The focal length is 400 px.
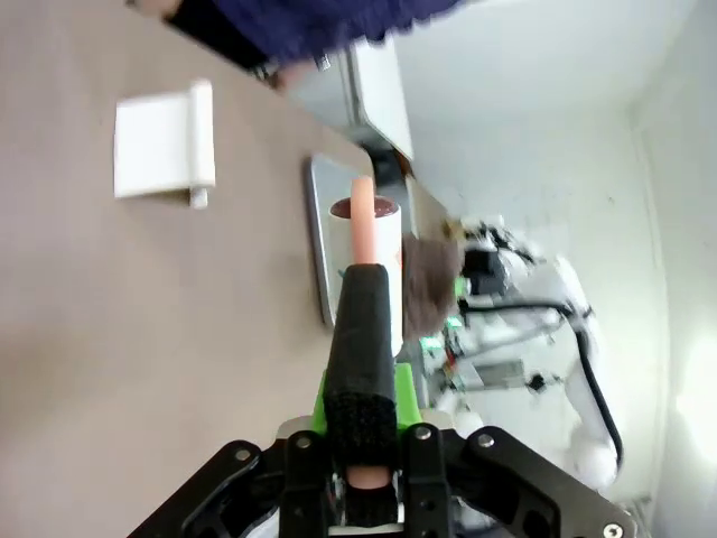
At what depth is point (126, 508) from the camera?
321mm

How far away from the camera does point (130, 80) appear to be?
1.213ft

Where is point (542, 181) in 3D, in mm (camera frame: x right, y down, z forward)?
(1687, -1044, 3535)

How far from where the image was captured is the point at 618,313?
3230mm

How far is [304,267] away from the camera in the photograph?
737 millimetres

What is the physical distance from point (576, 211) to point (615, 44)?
1.660 metres

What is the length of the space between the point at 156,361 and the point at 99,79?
0.319m

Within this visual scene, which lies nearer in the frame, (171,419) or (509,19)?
(171,419)

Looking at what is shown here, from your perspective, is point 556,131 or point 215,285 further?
point 556,131

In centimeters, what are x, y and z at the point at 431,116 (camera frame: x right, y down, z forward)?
(65.6, -174.8, 378.0)

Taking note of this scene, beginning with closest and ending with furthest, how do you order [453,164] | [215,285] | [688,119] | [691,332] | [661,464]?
[215,285]
[688,119]
[691,332]
[661,464]
[453,164]

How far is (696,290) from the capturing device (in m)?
2.170

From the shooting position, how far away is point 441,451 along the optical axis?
9.9 centimetres

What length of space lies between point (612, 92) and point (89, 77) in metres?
3.710

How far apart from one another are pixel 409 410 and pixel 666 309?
3.698 meters

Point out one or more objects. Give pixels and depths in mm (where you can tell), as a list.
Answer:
- tray (318,241): 776 mm
- roller (364,225)

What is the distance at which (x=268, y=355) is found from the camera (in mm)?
603

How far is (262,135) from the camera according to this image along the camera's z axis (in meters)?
0.638
